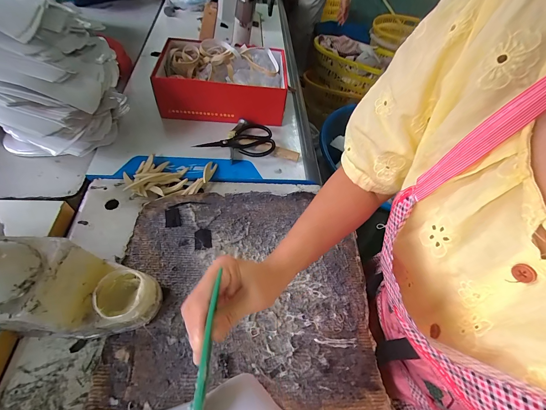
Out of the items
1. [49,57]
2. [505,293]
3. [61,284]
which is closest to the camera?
[505,293]

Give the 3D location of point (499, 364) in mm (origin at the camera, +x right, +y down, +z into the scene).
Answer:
(151, 106, 175)

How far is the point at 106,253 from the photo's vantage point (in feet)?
1.539

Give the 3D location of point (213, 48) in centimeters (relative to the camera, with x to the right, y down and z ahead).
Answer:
(-15.8, -41.6, 69.4)

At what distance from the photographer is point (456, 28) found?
0.617 ft

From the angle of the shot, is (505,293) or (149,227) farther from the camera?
(149,227)

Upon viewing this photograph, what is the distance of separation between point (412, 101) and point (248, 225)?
353 millimetres

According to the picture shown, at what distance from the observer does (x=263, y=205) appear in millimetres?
535

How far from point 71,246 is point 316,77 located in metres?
1.505

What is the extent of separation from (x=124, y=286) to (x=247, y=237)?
0.210 m

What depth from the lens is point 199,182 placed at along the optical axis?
555 millimetres

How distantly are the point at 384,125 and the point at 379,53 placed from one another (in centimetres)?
174.1

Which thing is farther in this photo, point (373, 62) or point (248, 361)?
point (373, 62)

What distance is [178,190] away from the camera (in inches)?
21.76

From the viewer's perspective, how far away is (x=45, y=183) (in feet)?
1.783

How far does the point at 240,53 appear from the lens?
0.681 m

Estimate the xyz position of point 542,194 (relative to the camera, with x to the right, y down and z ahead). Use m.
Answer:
(0.160, -0.006, 0.155)

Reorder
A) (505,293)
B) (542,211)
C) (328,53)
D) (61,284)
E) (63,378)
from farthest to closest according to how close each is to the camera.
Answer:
1. (328,53)
2. (63,378)
3. (61,284)
4. (505,293)
5. (542,211)

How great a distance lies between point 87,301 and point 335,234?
352 millimetres

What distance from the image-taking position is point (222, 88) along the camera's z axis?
2.001 ft

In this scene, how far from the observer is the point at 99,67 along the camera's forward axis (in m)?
0.499

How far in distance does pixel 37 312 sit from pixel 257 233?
31.8cm
